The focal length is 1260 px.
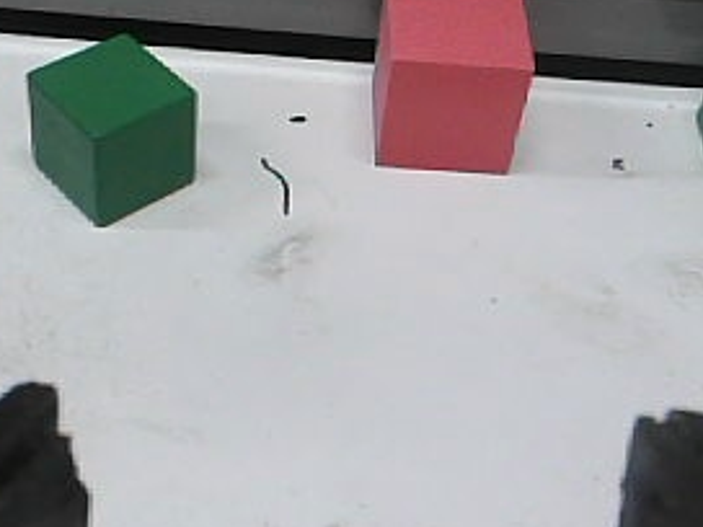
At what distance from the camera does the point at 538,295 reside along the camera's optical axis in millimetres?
508

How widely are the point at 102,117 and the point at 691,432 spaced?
0.399m

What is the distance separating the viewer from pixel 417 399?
467mm

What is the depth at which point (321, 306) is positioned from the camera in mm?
493

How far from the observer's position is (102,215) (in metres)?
0.503

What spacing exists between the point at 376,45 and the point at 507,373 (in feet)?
0.638

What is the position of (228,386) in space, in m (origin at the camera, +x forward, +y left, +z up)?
(0.463, 0.044, -0.044)

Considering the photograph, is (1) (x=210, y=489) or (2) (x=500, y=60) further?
(2) (x=500, y=60)

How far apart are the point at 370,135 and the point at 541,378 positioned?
145 millimetres

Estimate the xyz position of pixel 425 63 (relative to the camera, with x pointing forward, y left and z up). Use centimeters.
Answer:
(50.6, -3.0, 8.1)

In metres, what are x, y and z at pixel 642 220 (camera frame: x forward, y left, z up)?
(0.545, -0.126, 0.018)

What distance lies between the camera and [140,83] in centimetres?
49.5

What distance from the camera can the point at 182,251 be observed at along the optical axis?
0.504 metres

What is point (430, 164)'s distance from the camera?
1.803ft

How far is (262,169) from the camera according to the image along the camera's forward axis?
0.542m

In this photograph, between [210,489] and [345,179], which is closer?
[210,489]

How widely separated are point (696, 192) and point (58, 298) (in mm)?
279

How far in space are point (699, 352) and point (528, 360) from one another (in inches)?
2.74

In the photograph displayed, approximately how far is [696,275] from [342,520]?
0.194m

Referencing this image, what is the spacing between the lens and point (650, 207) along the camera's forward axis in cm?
55.0
